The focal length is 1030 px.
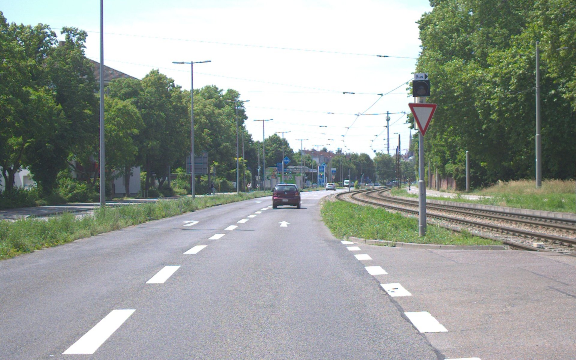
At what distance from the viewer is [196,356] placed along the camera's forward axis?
881 cm

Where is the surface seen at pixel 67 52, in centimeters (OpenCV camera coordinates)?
(-1683, -947, 7916)

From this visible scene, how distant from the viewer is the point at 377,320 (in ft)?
35.9

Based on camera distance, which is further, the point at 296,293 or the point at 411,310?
the point at 296,293

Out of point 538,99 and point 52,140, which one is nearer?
point 52,140

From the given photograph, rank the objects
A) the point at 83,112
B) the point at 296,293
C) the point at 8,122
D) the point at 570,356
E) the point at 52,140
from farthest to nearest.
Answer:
1. the point at 83,112
2. the point at 52,140
3. the point at 8,122
4. the point at 296,293
5. the point at 570,356

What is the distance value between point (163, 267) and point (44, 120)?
1997 inches

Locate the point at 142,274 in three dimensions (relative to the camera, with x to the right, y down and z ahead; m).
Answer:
(-2.39, 1.63, 17.12)

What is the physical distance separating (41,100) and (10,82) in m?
4.92

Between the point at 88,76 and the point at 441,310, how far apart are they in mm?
68813

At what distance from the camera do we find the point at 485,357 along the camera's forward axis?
847cm

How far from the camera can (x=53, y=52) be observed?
77654mm

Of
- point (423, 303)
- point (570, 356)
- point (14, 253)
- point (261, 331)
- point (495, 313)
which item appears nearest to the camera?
point (570, 356)

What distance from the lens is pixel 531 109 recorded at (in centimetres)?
7748

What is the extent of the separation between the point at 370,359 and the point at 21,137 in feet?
194

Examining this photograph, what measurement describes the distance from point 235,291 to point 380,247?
10.0 metres

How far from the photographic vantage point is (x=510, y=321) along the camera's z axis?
34.2ft

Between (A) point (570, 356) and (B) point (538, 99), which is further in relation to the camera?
(B) point (538, 99)

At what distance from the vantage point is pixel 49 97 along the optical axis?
6768 cm

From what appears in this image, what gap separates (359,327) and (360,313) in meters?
1.16

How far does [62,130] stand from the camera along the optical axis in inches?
2685

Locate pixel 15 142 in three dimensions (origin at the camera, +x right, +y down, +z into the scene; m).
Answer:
(-16.50, -2.03, 62.69)

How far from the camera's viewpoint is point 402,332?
1003 cm
